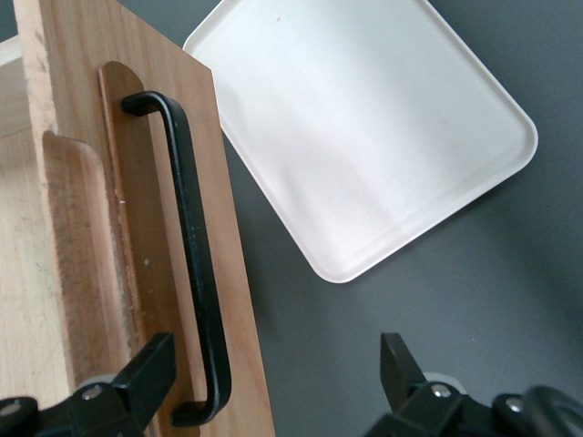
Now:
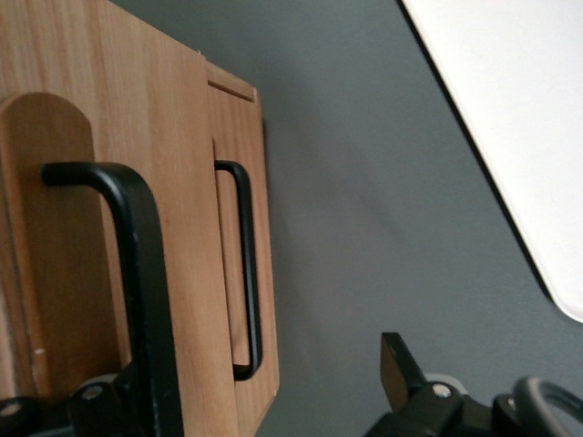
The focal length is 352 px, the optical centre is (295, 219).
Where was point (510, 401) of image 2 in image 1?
on the gripper
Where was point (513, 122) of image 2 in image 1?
[267, 147]
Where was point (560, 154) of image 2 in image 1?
[298, 163]
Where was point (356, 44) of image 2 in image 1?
hidden
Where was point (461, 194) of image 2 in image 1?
[247, 202]
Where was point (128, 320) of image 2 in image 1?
on the gripper
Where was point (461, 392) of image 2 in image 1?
on the gripper
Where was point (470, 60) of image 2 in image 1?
[235, 111]
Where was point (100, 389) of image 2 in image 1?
on the gripper
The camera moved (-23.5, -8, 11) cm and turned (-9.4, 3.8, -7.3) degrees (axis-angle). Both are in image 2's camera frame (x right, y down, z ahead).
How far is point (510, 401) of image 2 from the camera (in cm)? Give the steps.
In image 1: it moves with the camera, so can't triangulate
Depth by eye ~ 9.0 cm
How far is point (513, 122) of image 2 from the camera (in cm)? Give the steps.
In image 1: (267, 147)
Lens distortion: small
Without the rotation = (267, 147) rotated by (9.4, -3.8, 7.3) degrees = (255, 79)
Disparity in x = 255 - 513 = -258 px
Pixels from centre = 255 - 295 = -40 px
Depth = (focal length * move right - pixels from centre * move ahead) / disparity = (352 * (-23.5) - (-40) * 11) / (-258) = (-8272 - (-440)) / (-258) = -7832 / (-258) = 30.4 cm
